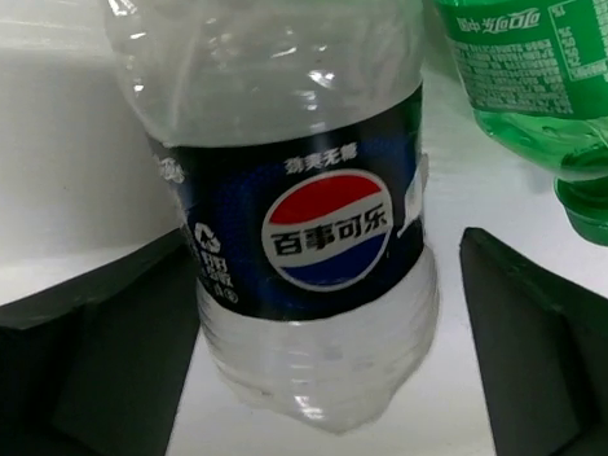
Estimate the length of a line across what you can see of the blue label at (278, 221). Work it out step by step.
Actual span ≈ 5.1 cm
Opposite edges: (188, 239), (419, 194)
Span in the image = √((419 − 188)² + (239 − 194)²) = 235 px
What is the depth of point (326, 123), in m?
0.094
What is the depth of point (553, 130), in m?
0.117
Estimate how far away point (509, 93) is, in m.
0.113
